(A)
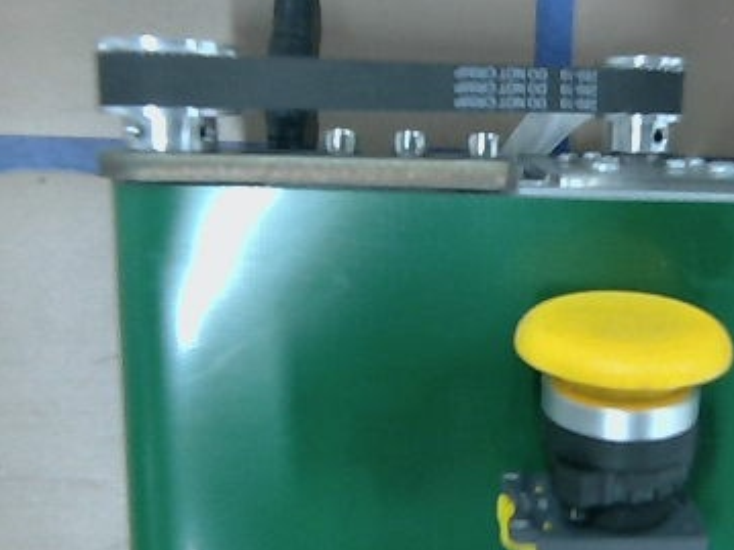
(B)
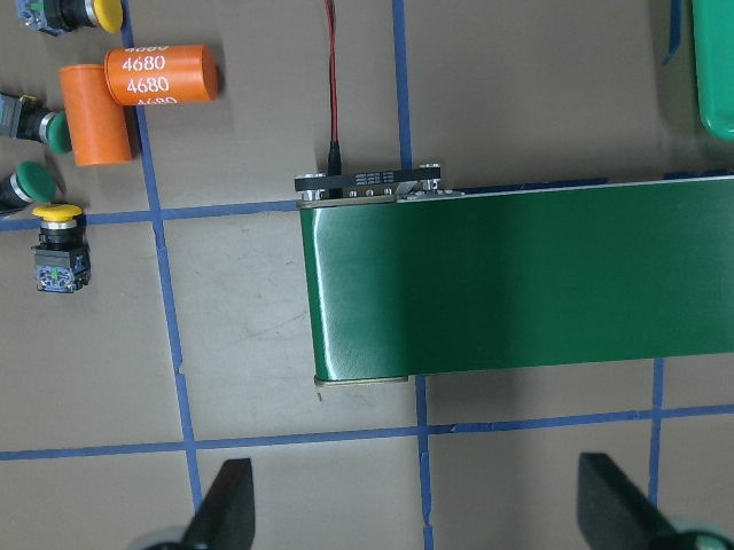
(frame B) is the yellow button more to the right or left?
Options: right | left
left
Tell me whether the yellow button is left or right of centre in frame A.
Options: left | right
right
